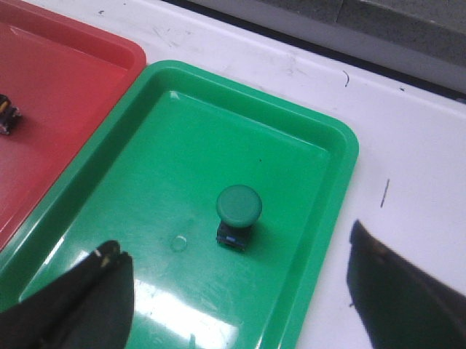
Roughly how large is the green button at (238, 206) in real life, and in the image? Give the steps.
True span ≈ 3.6 cm
Edges: (217, 206), (261, 206)
Apparent span = 261 − 217 = 44 px
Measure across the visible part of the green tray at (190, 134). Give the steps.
True span ≈ 25.8 cm
Edges: (61, 176), (321, 261)
Apparent span = √((321 − 61)² + (261 − 176)²) = 274 px
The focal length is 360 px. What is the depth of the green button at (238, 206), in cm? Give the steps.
Depth = focal length × true span / apparent span = 360 × 3.6 / 44 = 29.5 cm
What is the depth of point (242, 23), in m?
0.512
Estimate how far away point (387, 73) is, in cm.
48.6
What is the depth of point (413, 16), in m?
0.392
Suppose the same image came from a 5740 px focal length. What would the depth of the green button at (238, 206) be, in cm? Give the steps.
Depth = focal length × true span / apparent span = 5740 × 3.6 / 44 = 469.6 cm
